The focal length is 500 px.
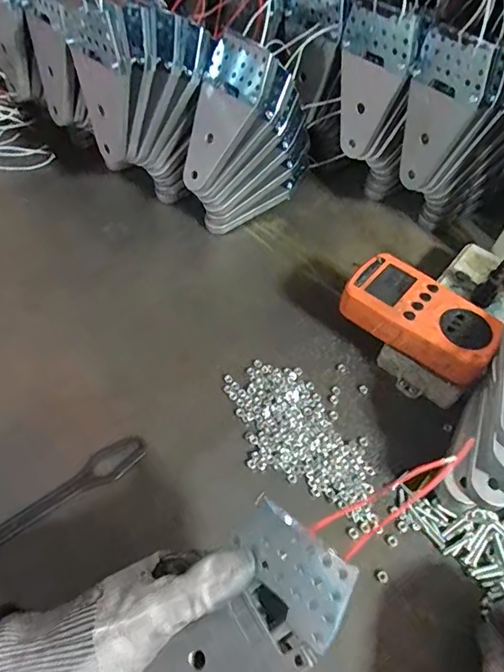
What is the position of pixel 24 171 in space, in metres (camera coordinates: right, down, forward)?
(-0.264, -0.190, 0.578)

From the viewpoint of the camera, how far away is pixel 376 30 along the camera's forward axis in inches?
16.80

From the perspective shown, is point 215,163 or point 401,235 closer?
point 215,163

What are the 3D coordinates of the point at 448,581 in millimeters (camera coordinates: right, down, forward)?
(140, 175, 357)

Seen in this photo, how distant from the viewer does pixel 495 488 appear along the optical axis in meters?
0.343

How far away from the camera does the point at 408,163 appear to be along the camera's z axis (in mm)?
483

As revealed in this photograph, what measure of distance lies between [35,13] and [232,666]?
51.1cm

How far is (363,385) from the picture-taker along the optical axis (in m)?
0.442

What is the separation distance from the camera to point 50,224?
1.781 ft

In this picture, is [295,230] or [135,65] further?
[295,230]

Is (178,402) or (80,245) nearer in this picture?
(178,402)

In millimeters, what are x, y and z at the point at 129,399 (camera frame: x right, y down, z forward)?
(-106, 54, 432)

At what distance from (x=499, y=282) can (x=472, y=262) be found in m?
0.056

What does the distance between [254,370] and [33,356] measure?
0.667 feet

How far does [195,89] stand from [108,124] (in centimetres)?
8.6

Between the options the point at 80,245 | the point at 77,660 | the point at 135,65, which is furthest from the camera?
the point at 80,245

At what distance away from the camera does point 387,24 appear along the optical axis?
416 millimetres

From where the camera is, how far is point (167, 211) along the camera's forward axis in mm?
559

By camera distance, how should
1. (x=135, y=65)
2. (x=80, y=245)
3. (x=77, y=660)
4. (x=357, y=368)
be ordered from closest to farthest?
(x=77, y=660)
(x=135, y=65)
(x=357, y=368)
(x=80, y=245)

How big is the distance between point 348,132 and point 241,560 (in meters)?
0.413

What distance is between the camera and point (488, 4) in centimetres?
37.4

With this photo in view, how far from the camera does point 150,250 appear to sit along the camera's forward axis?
531 mm

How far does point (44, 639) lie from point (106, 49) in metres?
0.394
